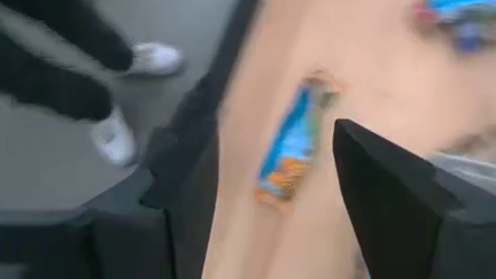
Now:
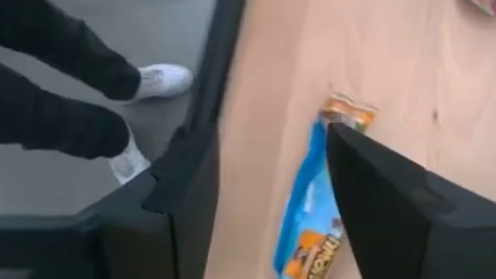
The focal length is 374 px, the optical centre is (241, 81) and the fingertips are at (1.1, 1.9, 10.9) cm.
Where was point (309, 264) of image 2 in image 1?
[286, 176]
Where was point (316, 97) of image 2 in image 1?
[305, 70]
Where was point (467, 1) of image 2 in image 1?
[417, 22]
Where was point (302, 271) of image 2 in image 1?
[281, 180]
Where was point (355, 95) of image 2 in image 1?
[333, 72]
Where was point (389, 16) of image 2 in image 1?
[364, 24]
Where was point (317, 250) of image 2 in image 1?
[293, 169]
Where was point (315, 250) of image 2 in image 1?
[291, 169]
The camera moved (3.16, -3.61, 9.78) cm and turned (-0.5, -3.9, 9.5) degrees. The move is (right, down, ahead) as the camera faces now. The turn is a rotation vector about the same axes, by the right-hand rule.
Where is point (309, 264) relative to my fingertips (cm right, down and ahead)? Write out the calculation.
In image 1: (286, 176)
Lens distortion: small
Corrected for the turn = (286, 176) rotated by (0.5, 3.9, -9.5) degrees = (327, 163)
Parallax in y = 163 − 264 = -101 px
Pixels from centre = 163 − 81 = 82 px
Depth = (focal length × move down − pixels from centre × move ahead) / parallax = (374 × (-3.61) − 82 × 9.78) / (-101) = (-1350.14 − 801.96) / (-101) = -2152.1 / (-101) = 21.3 cm
Right of the camera = (x − centre x) × depth / focal length = (309 − 241) × 21.3 / 374 = 3.9 cm
Down from the camera = (y − centre y) × depth / focal length = (264 − 81) × 21.3 / 374 = 10.4 cm
From the fingertips = (right, down, depth) − fingertips = (3.9, 10.4, 21.3) − (1.1, 1.9, 10.9) = (2.8, 8.5, 10.4) cm
Between the fingers? no
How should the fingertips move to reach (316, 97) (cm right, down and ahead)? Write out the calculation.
In image 1: (305, 70)
Lens distortion: small
Corrected for the turn = (305, 70) rotated by (0.5, 3.9, -9.5) degrees = (328, 54)
Parallax in y = 54 − 97 = -43 px
Pixels from centre = 54 − 81 = -27 px
Depth = (focal length × move down − pixels from centre × move ahead) / parallax = (374 × (-3.61) − (-27) × 9.78) / (-43) = (-1350.14 − (-264.06)) / (-43) = -1086.08 / (-43) = 25.3 cm
Right of the camera = (x − centre x) × depth / focal length = (316 − 241) × 25.3 / 374 = 5.1 cm
Down from the camera = (y − centre y) × depth / focal length = (97 − 81) × 25.3 / 374 = 1.1 cm
From the fingertips = (right, down, depth) − fingertips = (5.1, 1.1, 25.3) − (1.1, 1.9, 10.9) = (4.0, -0.8, 14.4) cm
Between the fingers? no
